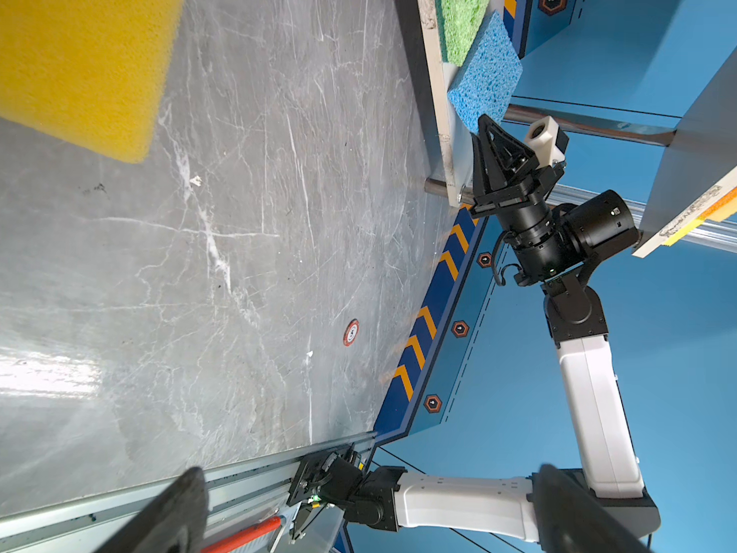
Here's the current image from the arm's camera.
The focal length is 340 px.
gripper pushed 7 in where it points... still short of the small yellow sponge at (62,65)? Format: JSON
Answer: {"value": false}
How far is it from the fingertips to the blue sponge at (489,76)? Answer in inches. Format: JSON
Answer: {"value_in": 16.6}
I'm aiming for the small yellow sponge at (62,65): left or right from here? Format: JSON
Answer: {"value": "left"}
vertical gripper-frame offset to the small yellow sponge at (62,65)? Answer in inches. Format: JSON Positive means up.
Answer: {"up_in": 4.0}
